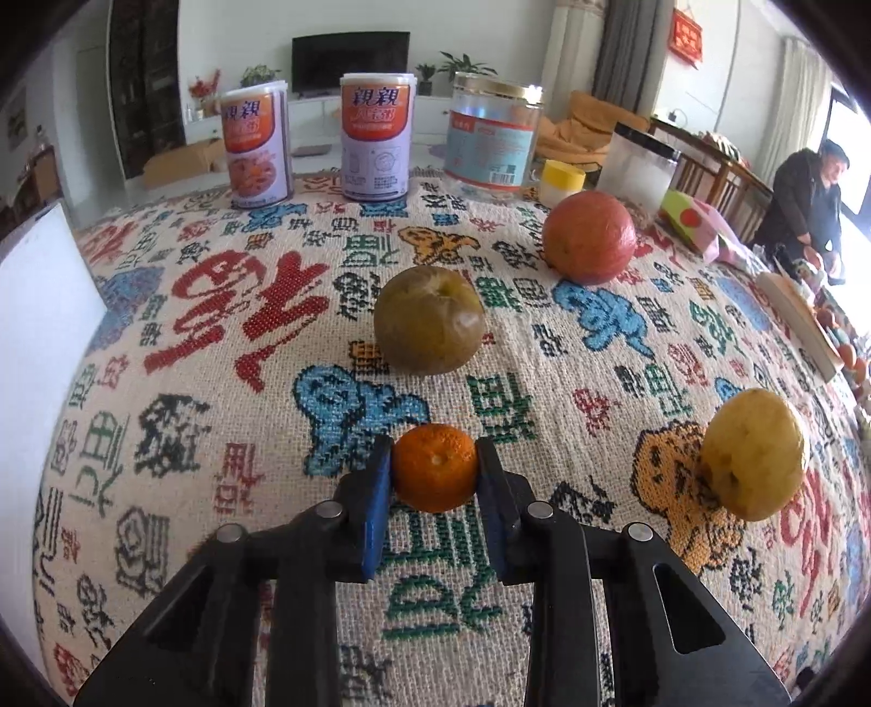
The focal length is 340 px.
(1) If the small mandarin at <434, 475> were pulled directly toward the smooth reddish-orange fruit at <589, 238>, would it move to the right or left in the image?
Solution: right
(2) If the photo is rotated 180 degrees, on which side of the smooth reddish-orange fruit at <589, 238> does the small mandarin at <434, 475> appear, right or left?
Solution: right
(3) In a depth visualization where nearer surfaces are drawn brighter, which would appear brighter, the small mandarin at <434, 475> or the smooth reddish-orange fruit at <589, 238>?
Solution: the small mandarin
